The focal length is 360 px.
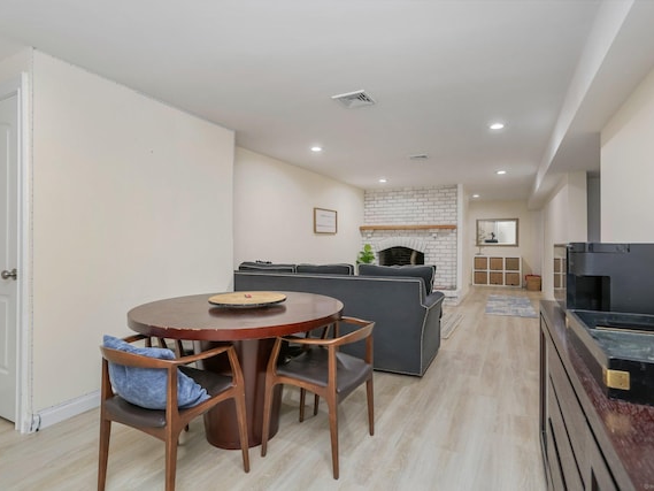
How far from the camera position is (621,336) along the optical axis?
106 centimetres

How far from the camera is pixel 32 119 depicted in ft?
7.47

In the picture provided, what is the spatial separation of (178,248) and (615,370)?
3091 mm

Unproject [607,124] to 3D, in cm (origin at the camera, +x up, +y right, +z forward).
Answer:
(89, 207, 260)

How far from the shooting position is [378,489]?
5.50ft

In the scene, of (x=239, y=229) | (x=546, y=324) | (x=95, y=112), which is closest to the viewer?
(x=546, y=324)

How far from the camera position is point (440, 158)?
4876 mm

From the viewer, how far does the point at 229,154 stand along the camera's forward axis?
377cm

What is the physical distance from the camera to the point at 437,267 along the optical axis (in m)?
7.23

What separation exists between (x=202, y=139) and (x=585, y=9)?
117 inches

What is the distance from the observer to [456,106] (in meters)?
3.06

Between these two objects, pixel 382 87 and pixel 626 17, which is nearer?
pixel 626 17

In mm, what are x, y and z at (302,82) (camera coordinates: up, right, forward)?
(1202, -175, 2664)

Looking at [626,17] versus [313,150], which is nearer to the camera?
[626,17]

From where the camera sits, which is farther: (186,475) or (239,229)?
(239,229)

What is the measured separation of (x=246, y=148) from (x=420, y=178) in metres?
3.29

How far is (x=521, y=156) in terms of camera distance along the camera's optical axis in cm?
470

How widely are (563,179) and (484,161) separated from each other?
1028mm

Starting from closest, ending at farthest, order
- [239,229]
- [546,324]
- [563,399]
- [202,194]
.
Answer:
[563,399] → [546,324] → [202,194] → [239,229]

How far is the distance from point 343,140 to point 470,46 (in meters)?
2.14

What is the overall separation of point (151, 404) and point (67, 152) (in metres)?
1.86

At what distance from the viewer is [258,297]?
2.24 metres

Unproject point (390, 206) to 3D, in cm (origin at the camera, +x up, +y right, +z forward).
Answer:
(85, 138, 778)
